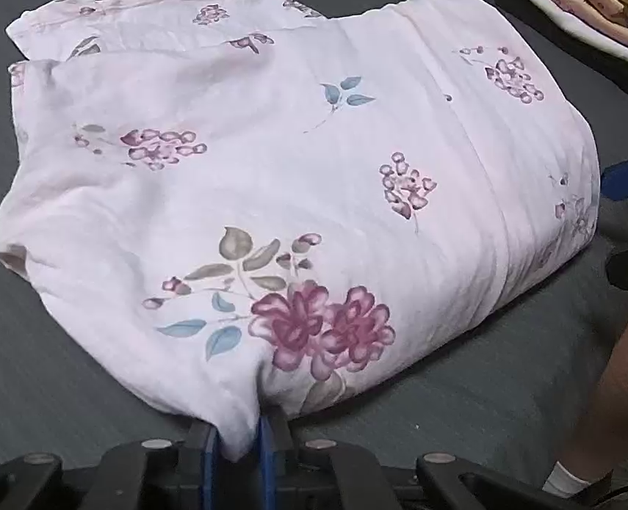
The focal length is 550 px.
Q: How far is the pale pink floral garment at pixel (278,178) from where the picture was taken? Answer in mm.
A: 206 millimetres.
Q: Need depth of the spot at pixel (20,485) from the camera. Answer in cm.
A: 7.3 centimetres.
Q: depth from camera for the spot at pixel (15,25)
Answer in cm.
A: 29.2 centimetres.
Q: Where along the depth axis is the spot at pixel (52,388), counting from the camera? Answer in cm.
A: 16.0 centimetres.
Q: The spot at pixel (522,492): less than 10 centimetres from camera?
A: Yes.
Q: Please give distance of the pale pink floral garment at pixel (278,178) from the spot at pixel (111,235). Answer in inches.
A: 2.6 inches.
